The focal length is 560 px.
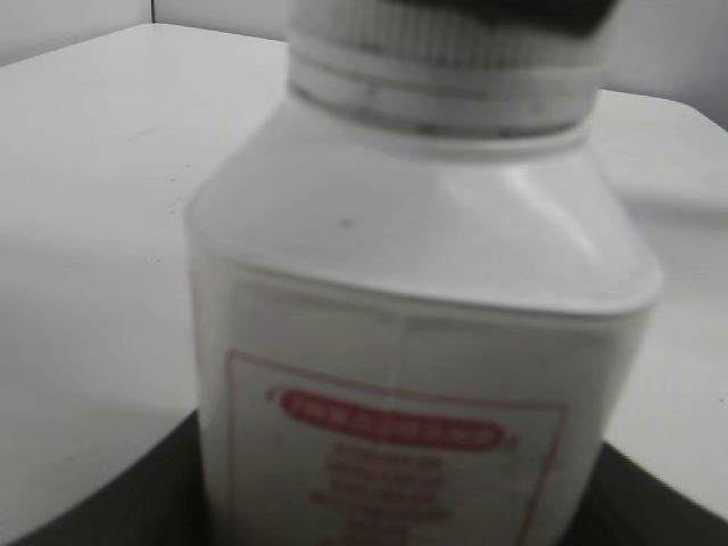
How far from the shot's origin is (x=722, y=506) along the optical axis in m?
0.156

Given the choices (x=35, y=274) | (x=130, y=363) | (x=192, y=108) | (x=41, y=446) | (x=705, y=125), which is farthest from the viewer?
(x=705, y=125)

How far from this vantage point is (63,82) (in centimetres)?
39.8

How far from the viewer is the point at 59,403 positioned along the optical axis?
0.158 m

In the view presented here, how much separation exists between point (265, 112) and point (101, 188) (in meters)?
0.155

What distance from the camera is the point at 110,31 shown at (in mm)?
554

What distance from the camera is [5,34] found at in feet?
1.437

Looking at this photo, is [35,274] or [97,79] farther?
[97,79]

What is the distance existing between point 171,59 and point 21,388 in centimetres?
38.7

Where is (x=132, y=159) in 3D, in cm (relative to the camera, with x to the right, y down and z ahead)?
(-12.5, -5.1, 30.4)

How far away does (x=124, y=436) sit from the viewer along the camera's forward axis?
151 mm

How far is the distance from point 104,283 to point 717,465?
21.2cm

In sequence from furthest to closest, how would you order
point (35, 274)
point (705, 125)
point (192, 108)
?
point (705, 125) > point (192, 108) > point (35, 274)

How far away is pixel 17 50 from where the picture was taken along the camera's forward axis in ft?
1.480

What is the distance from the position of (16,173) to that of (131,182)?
0.174ft

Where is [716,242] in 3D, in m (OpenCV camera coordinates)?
(0.191, -0.006, 0.306)

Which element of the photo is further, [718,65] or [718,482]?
[718,65]

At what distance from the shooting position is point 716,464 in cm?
16.9

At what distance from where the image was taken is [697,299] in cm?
25.3

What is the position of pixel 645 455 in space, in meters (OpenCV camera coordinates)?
(0.084, 0.060, 0.169)

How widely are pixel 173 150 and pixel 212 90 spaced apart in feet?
0.396

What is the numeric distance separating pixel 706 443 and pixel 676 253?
140 millimetres

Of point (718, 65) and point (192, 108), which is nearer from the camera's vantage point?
point (192, 108)
